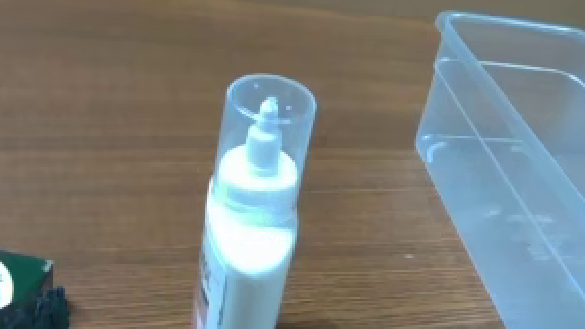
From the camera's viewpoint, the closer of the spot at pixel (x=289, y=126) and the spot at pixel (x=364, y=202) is the spot at pixel (x=289, y=126).
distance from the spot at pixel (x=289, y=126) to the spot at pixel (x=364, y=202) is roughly 20.4cm
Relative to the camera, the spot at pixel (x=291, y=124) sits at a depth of 21.6cm.
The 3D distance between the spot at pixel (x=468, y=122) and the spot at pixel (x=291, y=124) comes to 19.5cm.
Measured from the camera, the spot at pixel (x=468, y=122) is 38.1cm away.
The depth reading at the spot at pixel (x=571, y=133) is 46.8cm.
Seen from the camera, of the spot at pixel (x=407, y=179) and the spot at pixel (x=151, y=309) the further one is the spot at pixel (x=407, y=179).
